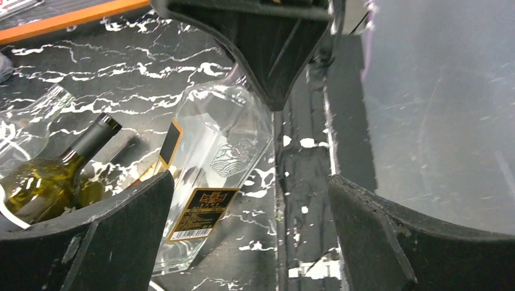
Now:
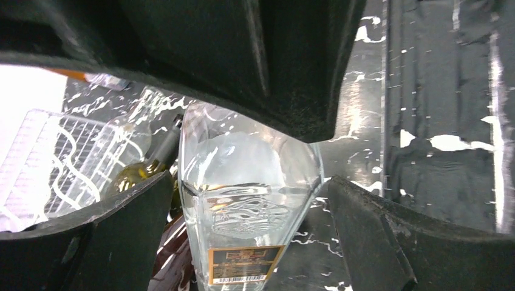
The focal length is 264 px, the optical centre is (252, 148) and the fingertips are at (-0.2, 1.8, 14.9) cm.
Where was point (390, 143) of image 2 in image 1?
[277, 145]
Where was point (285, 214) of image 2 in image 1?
[251, 157]
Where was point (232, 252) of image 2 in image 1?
[207, 193]
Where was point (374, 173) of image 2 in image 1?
[269, 162]
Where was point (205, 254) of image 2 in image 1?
[187, 195]
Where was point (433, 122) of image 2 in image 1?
[300, 131]
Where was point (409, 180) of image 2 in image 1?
[289, 166]
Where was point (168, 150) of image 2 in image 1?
[89, 145]
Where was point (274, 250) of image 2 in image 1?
[231, 194]
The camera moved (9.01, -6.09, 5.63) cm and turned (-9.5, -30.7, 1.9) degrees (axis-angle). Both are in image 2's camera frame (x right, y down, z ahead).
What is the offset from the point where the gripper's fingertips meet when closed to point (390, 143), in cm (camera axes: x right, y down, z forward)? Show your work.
In image 1: (277, 145)
Lens distortion: small
With the camera's turn undone = (277, 145) rotated by (9.5, 30.7, -1.9) degrees = (446, 90)
Shift in x = 446 - 390 = 56 px
Pixels from centre = 446 - 252 = 194 px
Depth = (focal length × move right - pixels from centre × move ahead) / shift = (264 × 9.01 - 194 × 5.63) / 56 = (2378.64 - 1092.22) / 56 = 1286.42 / 56 = 23.0 cm
Right of the camera ≈ 12.2 cm
Down from the camera ≈ -0.4 cm
Offset = (right, down, depth) - fingertips = (12.2, -0.4, 23.0) - (-0.2, 1.8, 14.9) = (12.4, -2.2, 8.1) cm
Between the fingers? no
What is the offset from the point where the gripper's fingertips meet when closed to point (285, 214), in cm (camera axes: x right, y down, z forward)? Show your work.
In image 1: (251, 157)
Lens distortion: small
With the camera's turn undone = (251, 157) rotated by (9.5, 30.7, -1.9) degrees = (408, 107)
Shift in x = 408 - 285 = 123 px
Pixels from centre = 408 - 252 = 156 px
Depth = (focal length × move right - pixels from centre × move ahead) / shift = (264 × 9.01 - 156 × 5.63) / 123 = (2378.64 - 878.28) / 123 = 1500.36 / 123 = 12.2 cm
Right of the camera = (x - centre x) × depth / focal length = (285 - 252) × 12.2 / 264 = 1.5 cm
Down from the camera = (y - centre y) × depth / focal length = (214 - 148) × 12.2 / 264 = 3.0 cm
Offset = (right, down, depth) - fingertips = (1.5, 3.0, 12.2) - (-0.2, 1.8, 14.9) = (1.7, 1.2, -2.7) cm
Between the fingers? maybe
